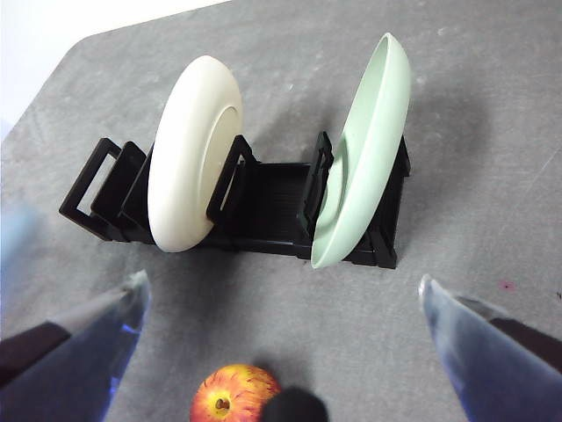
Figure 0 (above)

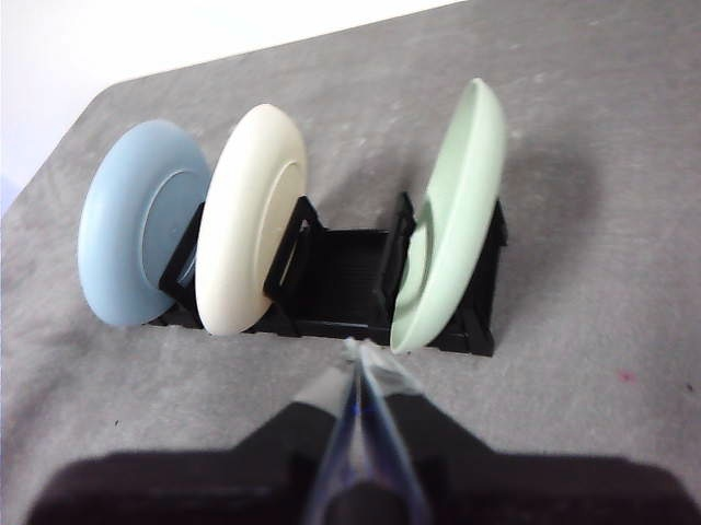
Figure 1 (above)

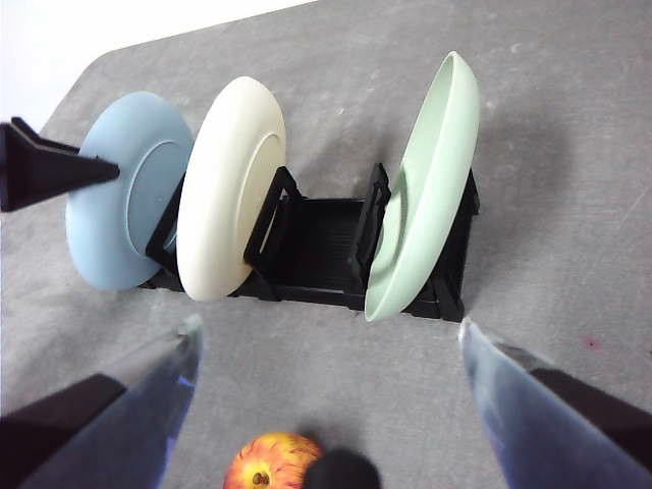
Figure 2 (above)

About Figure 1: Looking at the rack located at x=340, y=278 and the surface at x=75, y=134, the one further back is the surface at x=75, y=134.
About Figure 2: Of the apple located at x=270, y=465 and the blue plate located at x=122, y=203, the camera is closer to the apple.
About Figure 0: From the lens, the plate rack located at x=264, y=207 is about 469 millimeters away.
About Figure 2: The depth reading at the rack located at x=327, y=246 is 465 millimeters.
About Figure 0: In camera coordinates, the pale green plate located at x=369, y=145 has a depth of 247 millimeters.
